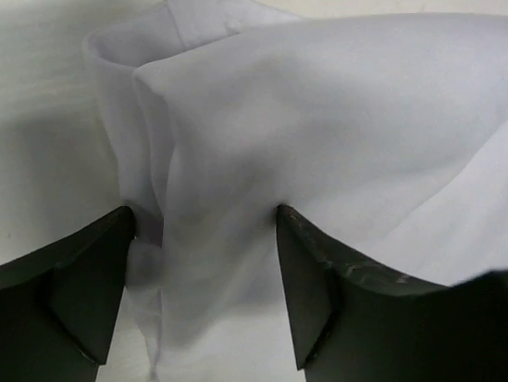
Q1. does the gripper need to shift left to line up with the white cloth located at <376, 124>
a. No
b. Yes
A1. a

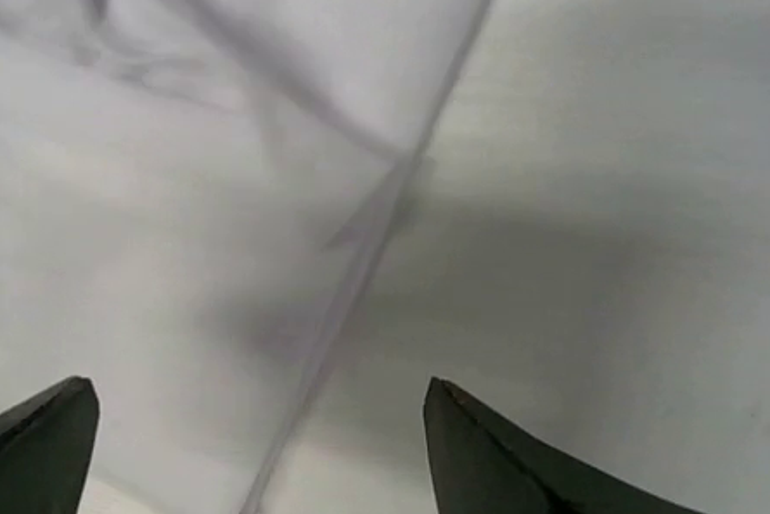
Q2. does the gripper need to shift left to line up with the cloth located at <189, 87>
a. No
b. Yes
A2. b

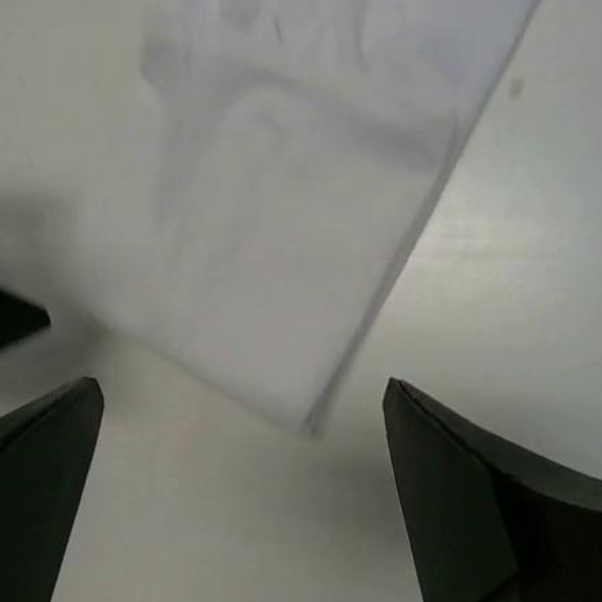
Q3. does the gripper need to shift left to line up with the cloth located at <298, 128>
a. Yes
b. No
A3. b

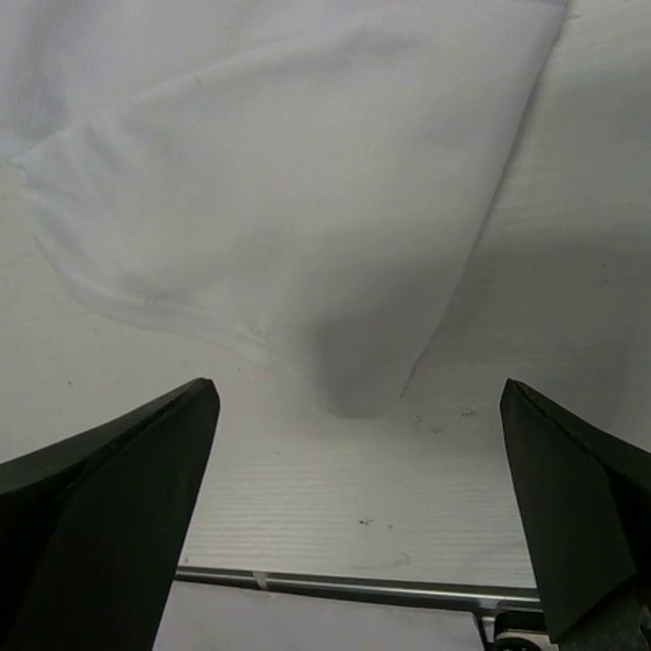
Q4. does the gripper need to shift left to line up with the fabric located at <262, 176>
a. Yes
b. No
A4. a

